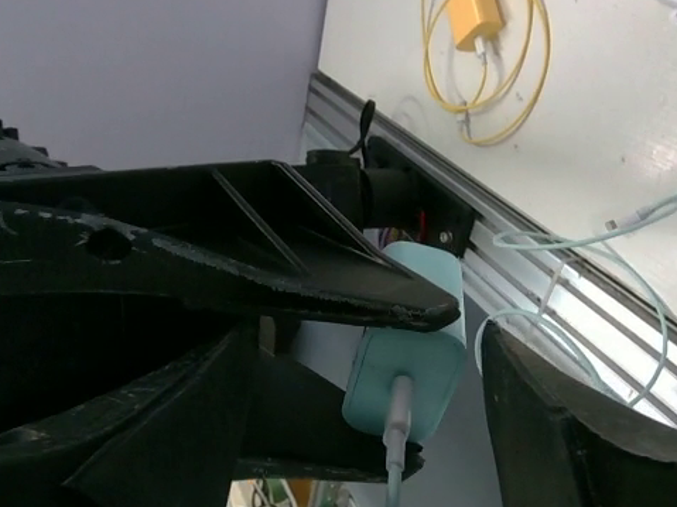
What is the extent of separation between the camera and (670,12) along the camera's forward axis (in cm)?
33.3

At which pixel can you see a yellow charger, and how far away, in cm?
(474, 19), 45.8 cm

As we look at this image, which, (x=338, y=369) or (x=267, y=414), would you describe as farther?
(x=338, y=369)

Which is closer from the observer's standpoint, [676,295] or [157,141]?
[676,295]

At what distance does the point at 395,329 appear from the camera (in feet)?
0.448

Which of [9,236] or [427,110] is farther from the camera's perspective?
[427,110]

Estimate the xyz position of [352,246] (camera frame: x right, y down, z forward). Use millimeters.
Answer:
(4, -2, 155)

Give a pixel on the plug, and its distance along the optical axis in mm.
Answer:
(410,355), 140 mm

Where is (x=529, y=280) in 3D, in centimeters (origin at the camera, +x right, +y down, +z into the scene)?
(16.2, 2.3, 45.8)

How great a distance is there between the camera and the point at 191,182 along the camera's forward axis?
16.0 cm

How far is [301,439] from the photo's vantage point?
15.6 centimetres

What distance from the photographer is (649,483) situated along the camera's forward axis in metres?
0.049

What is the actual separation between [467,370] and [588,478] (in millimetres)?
491

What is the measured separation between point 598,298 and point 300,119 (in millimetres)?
551

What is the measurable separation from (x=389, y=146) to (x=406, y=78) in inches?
2.93

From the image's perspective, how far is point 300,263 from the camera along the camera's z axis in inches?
5.56

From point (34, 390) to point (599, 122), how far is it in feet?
1.246

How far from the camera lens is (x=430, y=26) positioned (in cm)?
55.4

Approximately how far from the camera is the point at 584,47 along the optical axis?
15.47 inches
